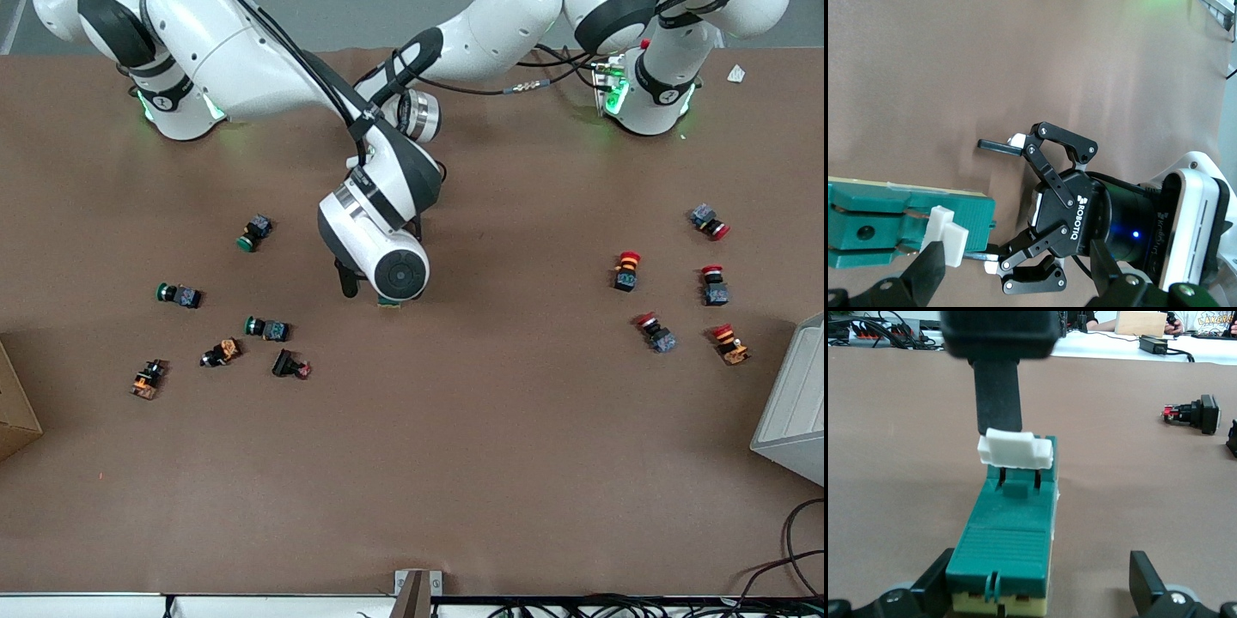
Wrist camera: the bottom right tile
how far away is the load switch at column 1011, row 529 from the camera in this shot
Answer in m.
0.141 meters.

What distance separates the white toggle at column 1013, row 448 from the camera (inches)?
5.6 inches.

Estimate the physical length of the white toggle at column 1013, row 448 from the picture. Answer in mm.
39 millimeters.

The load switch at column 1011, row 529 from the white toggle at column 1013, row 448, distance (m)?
0.040 meters.

